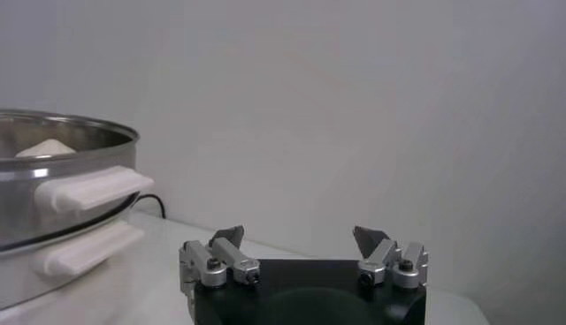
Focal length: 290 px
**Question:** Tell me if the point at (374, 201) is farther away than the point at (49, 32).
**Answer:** Nope.

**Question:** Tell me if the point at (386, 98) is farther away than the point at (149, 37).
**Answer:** Nope.

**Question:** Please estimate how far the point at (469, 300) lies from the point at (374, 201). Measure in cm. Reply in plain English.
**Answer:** The point at (374, 201) lies at a distance from the point at (469, 300) of about 23.6 cm.

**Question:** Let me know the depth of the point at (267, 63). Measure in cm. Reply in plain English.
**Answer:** Along the camera's viewing axis, the point at (267, 63) is 52.6 cm out.

